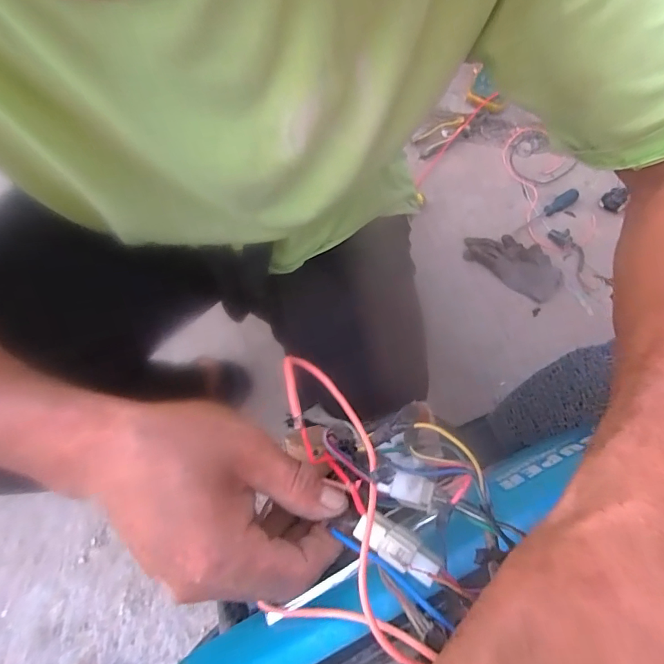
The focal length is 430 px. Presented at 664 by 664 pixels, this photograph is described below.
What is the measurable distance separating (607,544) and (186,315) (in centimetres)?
43.9

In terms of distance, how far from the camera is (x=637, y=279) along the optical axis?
19.9 cm

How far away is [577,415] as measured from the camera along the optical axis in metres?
0.40

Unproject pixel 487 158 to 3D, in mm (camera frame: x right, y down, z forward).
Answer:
(370, -407, 992)

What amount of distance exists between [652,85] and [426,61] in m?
0.11

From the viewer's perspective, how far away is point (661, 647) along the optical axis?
100mm

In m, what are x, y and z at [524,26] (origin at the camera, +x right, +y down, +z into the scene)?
(0.098, -0.154, 0.213)

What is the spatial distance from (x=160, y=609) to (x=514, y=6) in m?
0.83

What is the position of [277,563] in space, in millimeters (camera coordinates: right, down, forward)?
(-24, 105, 193)

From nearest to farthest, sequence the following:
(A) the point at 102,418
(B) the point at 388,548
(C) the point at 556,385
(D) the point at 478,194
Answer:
1. (B) the point at 388,548
2. (A) the point at 102,418
3. (C) the point at 556,385
4. (D) the point at 478,194

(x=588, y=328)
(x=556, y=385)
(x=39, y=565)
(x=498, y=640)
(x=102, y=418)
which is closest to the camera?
(x=498, y=640)

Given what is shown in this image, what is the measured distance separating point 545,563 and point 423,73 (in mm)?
246

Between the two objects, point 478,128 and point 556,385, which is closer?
point 556,385

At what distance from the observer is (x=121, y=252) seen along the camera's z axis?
17.60 inches

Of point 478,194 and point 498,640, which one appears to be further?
point 478,194

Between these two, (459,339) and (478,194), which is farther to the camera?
(478,194)

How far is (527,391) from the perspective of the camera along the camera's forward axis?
16.28 inches

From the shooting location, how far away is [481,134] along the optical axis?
1015mm

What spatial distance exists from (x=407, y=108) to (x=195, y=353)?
636 mm

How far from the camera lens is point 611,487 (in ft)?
0.43

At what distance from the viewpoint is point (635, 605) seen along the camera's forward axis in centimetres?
10.7

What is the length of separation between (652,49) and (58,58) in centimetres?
27.0

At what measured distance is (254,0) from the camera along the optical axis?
0.20 m
